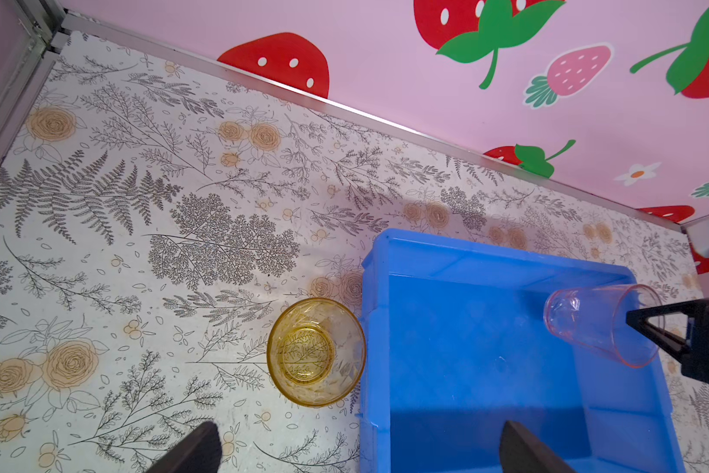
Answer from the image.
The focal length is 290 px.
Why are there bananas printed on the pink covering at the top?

The pink covering is printed with strawberries, not bananas.

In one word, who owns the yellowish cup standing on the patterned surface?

Unknown

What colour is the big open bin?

Bright blue

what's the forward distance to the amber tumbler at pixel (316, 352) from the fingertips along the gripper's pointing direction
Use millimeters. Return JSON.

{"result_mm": 196}

